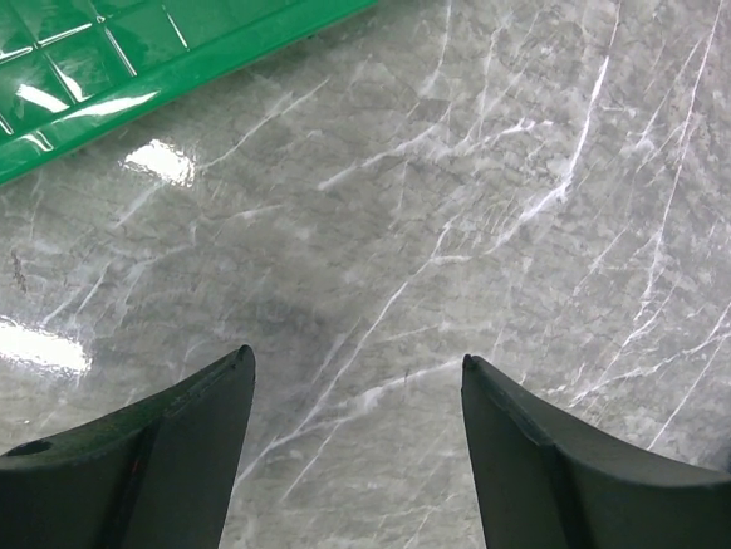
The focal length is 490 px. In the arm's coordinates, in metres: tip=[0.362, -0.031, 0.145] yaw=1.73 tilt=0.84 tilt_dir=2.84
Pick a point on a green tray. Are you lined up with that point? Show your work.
Green tray: at (69, 69)
Where the gripper would land, going straight down: (259, 303)
Error right in the image ≈ -0.081 m
Error up in the image ≈ 0.108 m
Image right, in the arm's axes = (cos(yaw), sin(yaw)) = (cos(1.73), sin(1.73)) = (-0.159, 0.987)
Image up, in the arm's axes = (-sin(yaw), cos(yaw)) = (-0.987, -0.159)
Move = error right * image right + error up * image up = -0.081 * (-0.159, 0.987) + 0.108 * (-0.987, -0.159) = (-0.094, -0.097) m
Target = tip + move = (0.362, -0.031) + (-0.094, -0.097) = (0.268, -0.128) m
Length of the move = sqrt((-0.094)^2 + (-0.097)^2) = 0.135 m
Lined up (within 0.02 m)? 0.135 >= 0.02, so no
